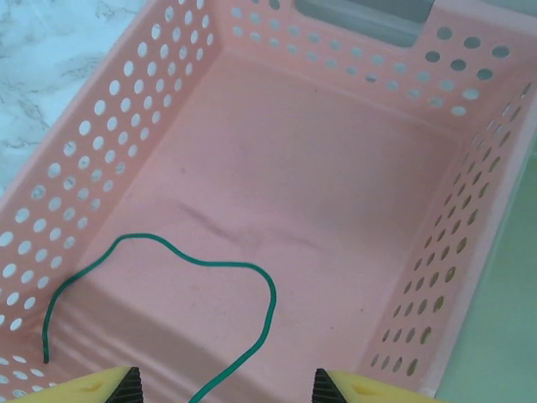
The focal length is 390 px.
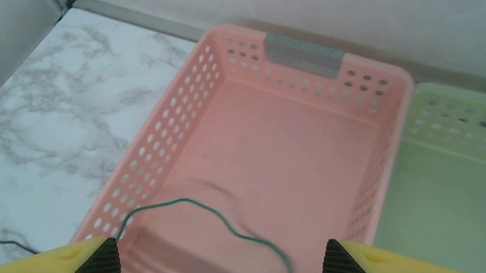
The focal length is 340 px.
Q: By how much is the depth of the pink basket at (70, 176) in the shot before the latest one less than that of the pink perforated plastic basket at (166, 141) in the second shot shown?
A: 131 mm
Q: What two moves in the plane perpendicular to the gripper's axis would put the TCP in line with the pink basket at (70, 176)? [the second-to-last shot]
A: left 91 mm, up 7 mm
